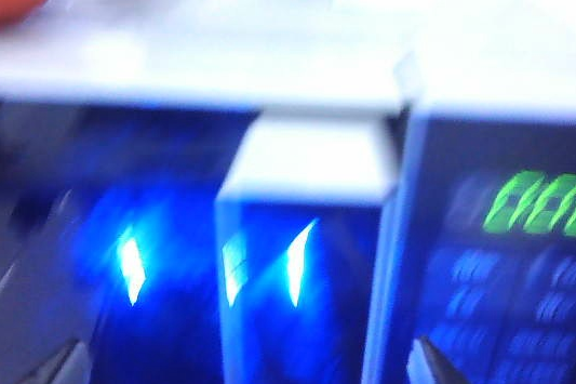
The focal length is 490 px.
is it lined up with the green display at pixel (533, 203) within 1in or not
no

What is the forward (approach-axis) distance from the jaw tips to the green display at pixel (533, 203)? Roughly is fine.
Around 5cm to go.

